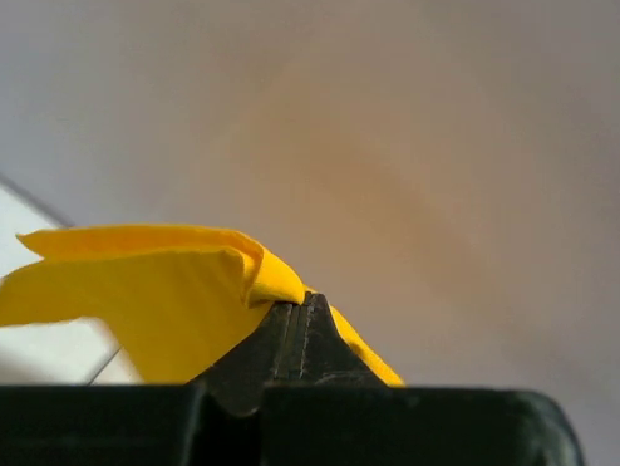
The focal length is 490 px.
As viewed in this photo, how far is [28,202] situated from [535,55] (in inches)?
23.93

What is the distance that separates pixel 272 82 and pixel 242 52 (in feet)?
0.13

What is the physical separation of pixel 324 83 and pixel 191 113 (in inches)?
5.68

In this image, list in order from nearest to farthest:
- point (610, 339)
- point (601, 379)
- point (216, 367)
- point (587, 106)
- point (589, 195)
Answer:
1. point (216, 367)
2. point (587, 106)
3. point (589, 195)
4. point (610, 339)
5. point (601, 379)

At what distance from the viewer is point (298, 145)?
514mm

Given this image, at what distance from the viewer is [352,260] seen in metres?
0.60

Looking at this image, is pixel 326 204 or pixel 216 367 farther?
pixel 326 204

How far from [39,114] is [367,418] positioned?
61.6cm

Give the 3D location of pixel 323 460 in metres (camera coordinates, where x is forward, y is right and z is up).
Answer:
(0.031, 0.001, -0.015)

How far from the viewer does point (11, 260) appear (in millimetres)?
596

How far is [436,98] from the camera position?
45.6 cm

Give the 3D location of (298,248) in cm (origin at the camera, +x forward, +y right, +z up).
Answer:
(60.4, -1.4, -1.9)

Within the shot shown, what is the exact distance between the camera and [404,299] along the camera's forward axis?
24.75 inches

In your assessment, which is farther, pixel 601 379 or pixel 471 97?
pixel 601 379

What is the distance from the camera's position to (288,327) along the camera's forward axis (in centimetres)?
11.1

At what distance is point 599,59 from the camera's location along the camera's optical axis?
410 mm

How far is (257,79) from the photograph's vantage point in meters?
0.48

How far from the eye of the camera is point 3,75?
1.726 feet

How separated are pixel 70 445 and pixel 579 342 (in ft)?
2.31

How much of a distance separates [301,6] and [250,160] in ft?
0.55

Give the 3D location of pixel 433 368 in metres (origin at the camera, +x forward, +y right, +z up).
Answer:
(0.709, 0.180, -0.198)

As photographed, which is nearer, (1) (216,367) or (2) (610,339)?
(1) (216,367)

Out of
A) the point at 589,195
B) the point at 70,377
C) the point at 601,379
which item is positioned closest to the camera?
the point at 589,195
